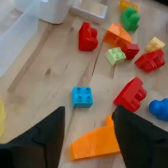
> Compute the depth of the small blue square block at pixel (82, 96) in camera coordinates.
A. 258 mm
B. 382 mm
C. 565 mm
A.
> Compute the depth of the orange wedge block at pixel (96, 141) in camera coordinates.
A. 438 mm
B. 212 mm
B.
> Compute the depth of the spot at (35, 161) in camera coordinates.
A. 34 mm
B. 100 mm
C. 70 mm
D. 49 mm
D.
